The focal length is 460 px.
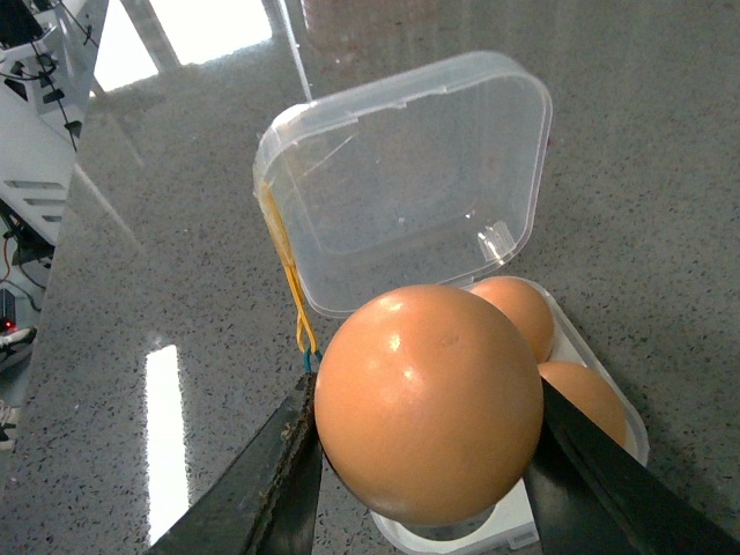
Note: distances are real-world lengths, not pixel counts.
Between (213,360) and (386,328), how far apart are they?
0.208m

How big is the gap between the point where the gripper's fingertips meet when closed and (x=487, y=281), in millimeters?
94

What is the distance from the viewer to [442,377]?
0.071m

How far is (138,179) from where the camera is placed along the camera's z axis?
16.43 inches

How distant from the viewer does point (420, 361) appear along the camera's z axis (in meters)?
0.073

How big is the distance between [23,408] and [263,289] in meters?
0.152

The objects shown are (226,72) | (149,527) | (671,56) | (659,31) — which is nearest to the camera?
(149,527)

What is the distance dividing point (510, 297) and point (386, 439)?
0.388ft

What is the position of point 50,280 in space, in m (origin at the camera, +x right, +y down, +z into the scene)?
(-0.238, -0.002, 0.338)

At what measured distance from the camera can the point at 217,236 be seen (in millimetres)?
338

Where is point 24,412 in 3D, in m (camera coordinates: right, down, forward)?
(-0.199, 0.074, 0.261)

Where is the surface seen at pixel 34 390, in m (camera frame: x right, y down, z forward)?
(-0.201, 0.064, 0.271)

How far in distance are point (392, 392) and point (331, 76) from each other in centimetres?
47.6

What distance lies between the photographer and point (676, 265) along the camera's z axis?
0.801ft

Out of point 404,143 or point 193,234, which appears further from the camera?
point 193,234

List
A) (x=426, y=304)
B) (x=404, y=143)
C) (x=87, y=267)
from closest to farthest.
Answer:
(x=426, y=304)
(x=404, y=143)
(x=87, y=267)

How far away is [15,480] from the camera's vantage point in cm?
23.3

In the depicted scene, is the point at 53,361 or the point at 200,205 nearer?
the point at 53,361

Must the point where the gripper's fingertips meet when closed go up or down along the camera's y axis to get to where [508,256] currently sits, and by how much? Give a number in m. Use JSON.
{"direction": "up", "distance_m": 0.035}

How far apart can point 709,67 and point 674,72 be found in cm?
2.5

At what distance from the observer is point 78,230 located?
37.6cm

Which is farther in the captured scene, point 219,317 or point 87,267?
point 87,267

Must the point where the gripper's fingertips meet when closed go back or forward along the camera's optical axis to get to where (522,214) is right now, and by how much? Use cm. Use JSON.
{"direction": "forward", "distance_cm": 9.3}

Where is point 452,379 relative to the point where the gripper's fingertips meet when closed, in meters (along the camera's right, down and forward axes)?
(0.005, -0.008, -0.029)

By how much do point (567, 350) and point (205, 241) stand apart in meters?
0.258

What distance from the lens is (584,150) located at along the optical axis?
1.069ft

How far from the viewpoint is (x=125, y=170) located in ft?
1.421
